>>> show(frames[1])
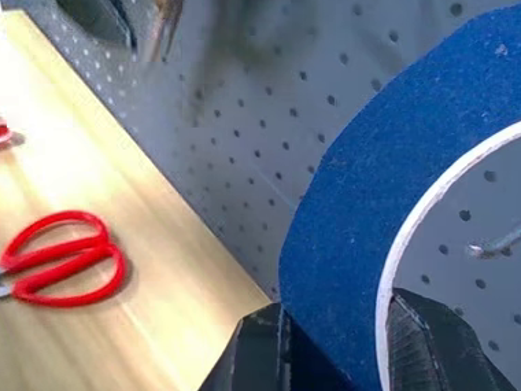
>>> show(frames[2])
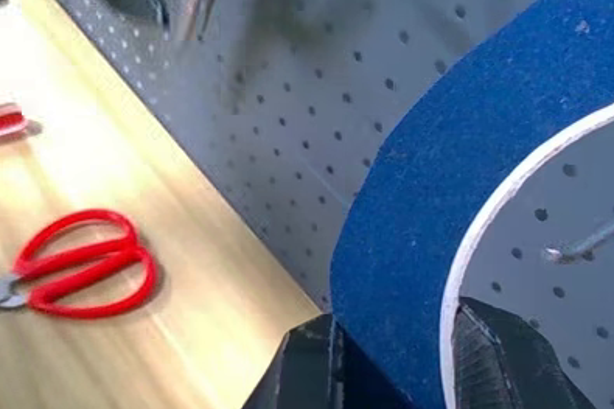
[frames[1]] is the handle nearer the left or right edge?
Left
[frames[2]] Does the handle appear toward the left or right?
Left
